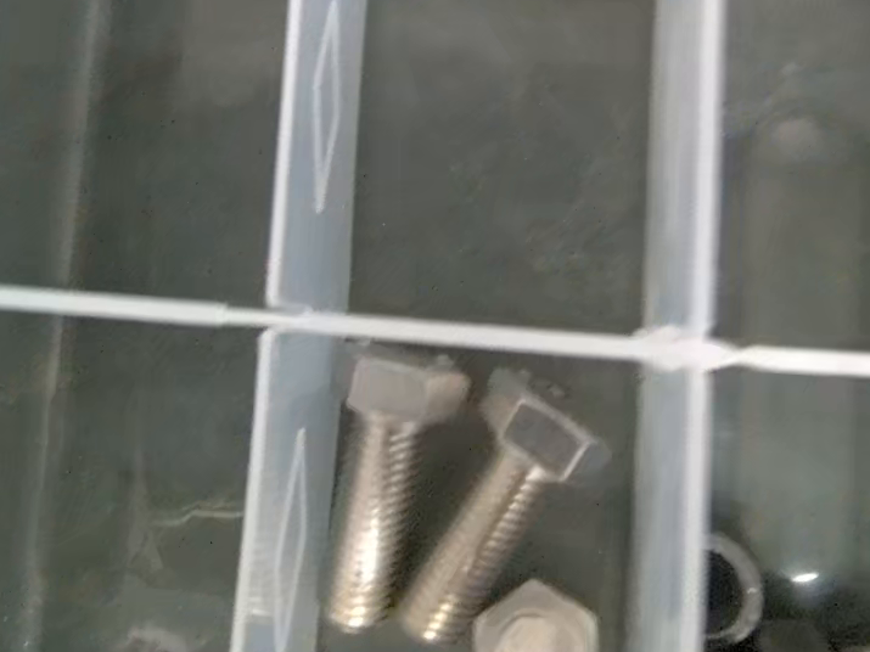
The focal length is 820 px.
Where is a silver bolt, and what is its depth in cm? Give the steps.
Position in the image: (549, 447)
Endpoints: (413, 581), (557, 408)
Apparent size = √((557 − 413)² + (581 − 408)²) = 225 px
Physical size ≈ 4.4 cm
Depth = focal length × physical size ÷ apparent size = 820 × 4.4 ÷ 225 = 16.0 cm
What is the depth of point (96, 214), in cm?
17.7
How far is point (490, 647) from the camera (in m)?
0.150
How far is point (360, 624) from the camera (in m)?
0.161
